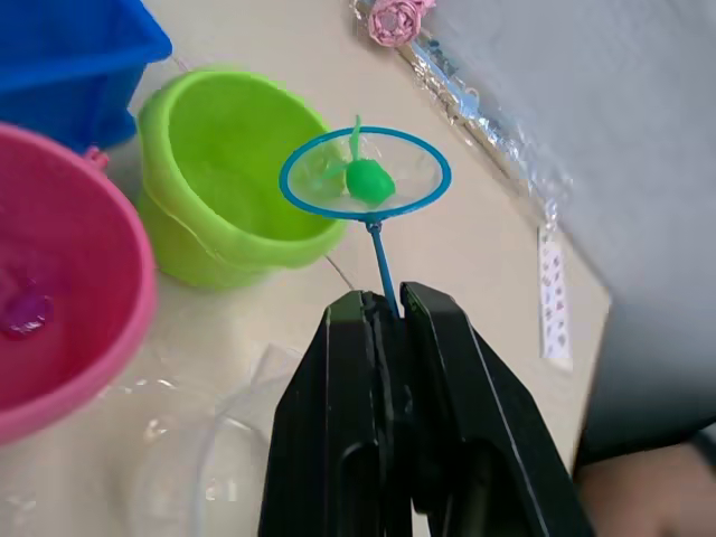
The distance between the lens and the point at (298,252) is 224 millimetres.
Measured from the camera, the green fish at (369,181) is 191 millimetres away.
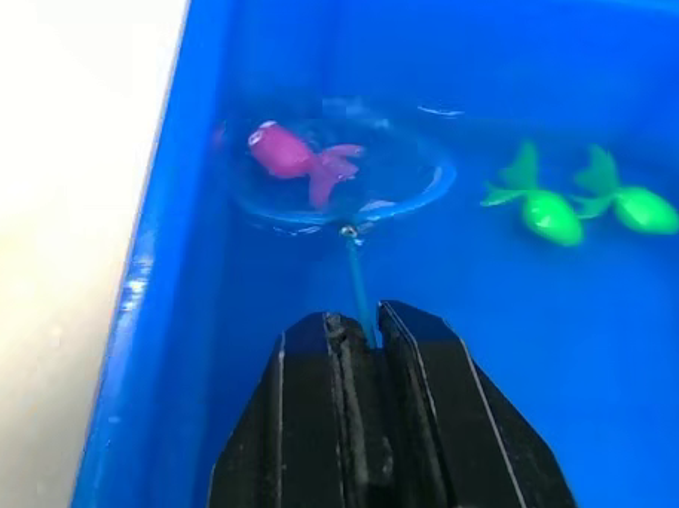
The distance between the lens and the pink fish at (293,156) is 190 millimetres.
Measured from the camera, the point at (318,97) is 207 millimetres away.
